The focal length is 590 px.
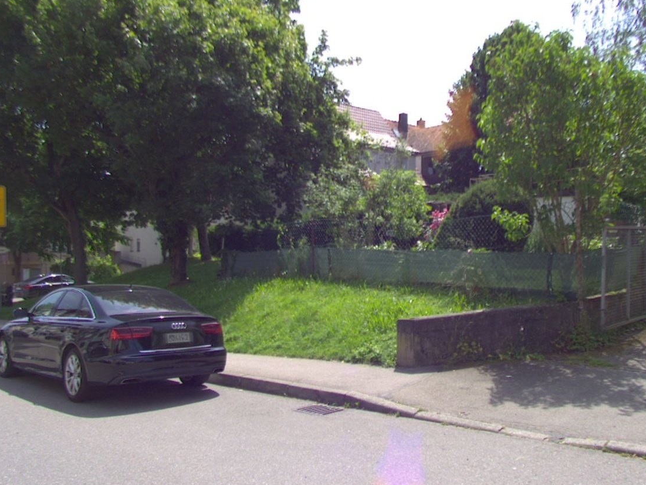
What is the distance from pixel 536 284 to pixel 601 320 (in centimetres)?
107

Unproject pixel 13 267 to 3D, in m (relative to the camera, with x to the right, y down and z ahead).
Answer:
(-25.50, 2.08, 49.91)

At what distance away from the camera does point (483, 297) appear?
31.6 ft

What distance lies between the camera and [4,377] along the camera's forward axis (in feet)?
30.9

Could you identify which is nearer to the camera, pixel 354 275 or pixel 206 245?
pixel 354 275

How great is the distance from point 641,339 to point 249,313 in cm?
779

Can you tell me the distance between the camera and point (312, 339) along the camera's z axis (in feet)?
33.5

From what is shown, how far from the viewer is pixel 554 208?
9.15 meters

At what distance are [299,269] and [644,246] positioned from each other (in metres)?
7.66

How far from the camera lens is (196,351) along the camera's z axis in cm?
751

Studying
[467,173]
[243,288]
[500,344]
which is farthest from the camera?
[467,173]

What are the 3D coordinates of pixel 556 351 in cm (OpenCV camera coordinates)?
(334, 151, 813)

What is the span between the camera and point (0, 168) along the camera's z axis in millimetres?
26821

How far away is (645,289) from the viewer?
938cm

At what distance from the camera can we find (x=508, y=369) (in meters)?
7.50

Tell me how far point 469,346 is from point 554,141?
3.24 metres

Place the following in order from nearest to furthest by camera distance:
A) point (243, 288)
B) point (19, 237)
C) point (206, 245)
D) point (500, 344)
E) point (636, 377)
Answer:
1. point (636, 377)
2. point (500, 344)
3. point (243, 288)
4. point (206, 245)
5. point (19, 237)

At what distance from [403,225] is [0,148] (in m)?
18.2

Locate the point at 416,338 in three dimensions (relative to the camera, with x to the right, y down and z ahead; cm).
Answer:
(130, 129, 797)

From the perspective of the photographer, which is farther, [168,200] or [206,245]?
[206,245]

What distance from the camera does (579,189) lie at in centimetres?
813

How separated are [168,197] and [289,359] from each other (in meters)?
13.2
